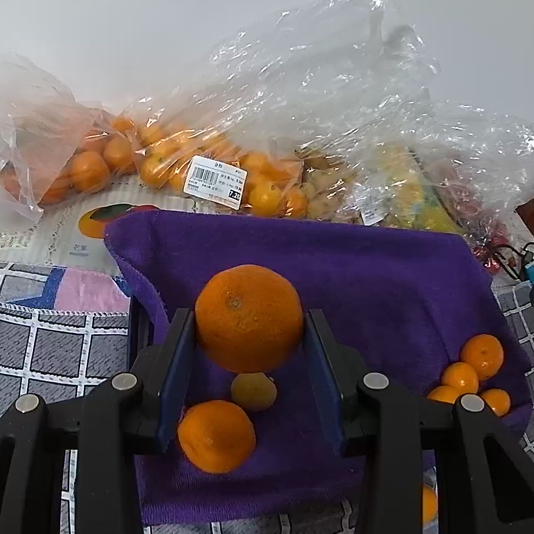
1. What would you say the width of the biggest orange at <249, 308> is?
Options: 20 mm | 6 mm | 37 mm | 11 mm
37 mm
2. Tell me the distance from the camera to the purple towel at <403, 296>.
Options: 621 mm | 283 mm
283 mm
